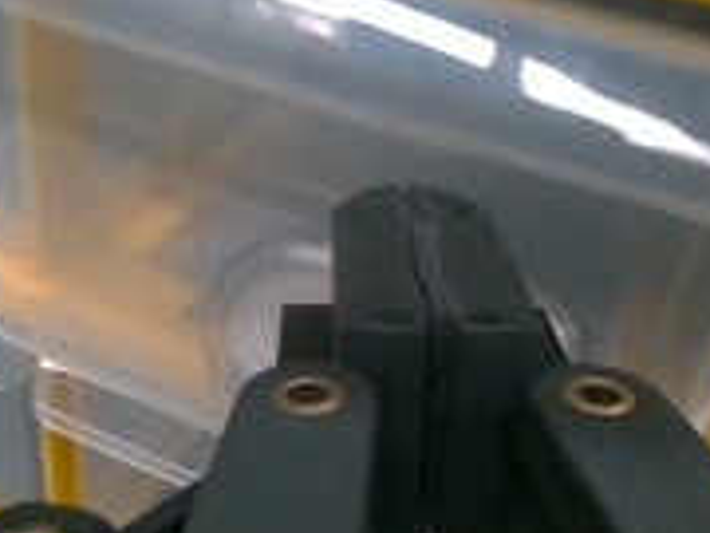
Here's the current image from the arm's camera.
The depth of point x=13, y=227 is 0.161 m.
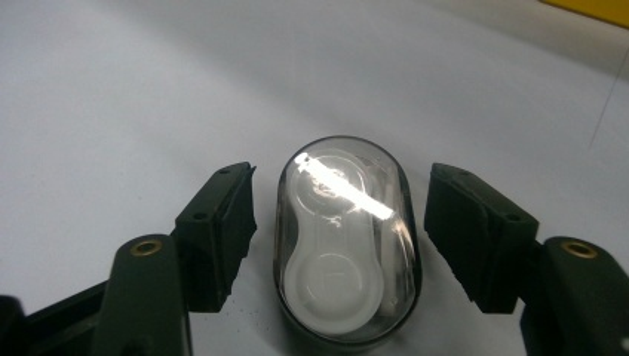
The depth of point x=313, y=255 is 0.088 m.
